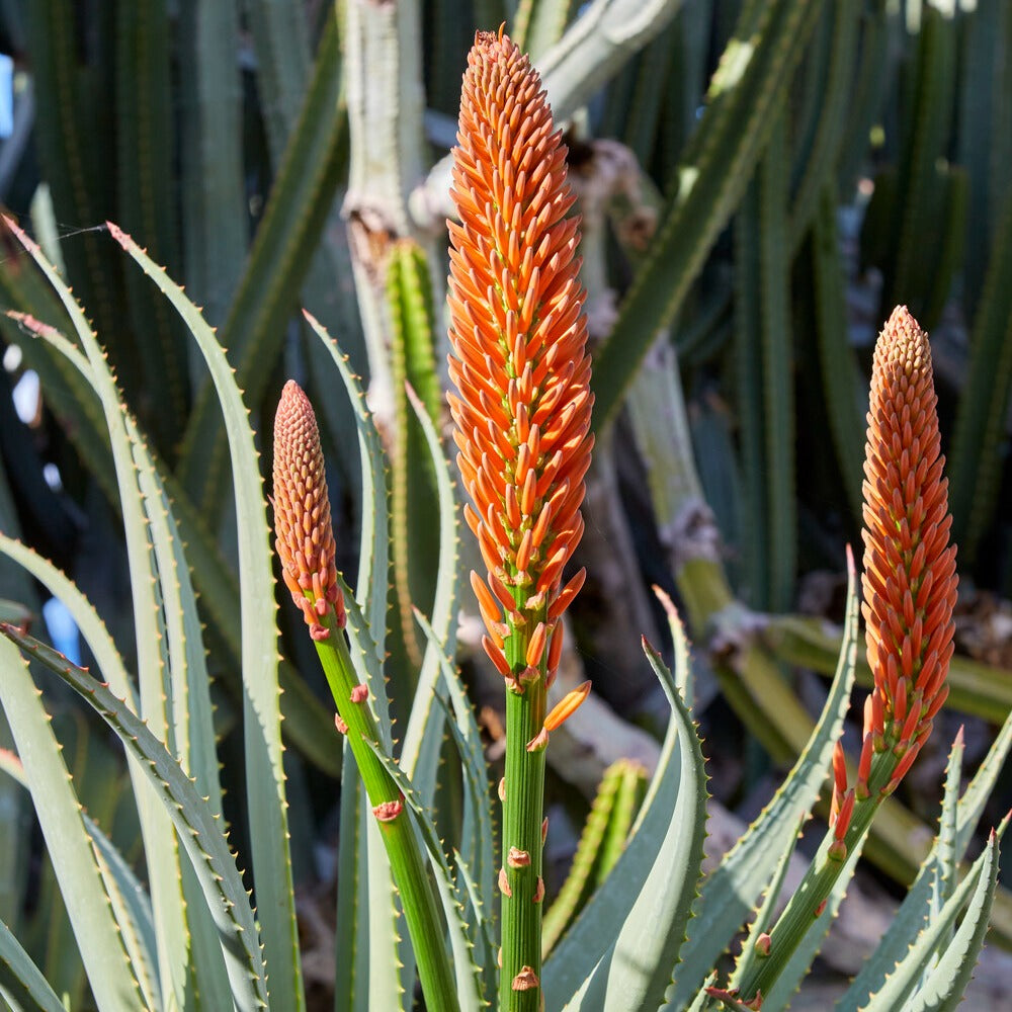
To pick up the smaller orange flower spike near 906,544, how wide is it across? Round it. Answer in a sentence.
To grasp the smaller orange flower spike near 906,544, the gripper must open about 0.04 meters.
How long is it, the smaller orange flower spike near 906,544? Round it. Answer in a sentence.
The true length of the smaller orange flower spike near 906,544, not its pixel size, is 0.22 meters.
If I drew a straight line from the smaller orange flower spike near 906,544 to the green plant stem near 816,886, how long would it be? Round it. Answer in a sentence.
The segment joining the smaller orange flower spike near 906,544 and the green plant stem near 816,886 has a length of 0.18 meters.
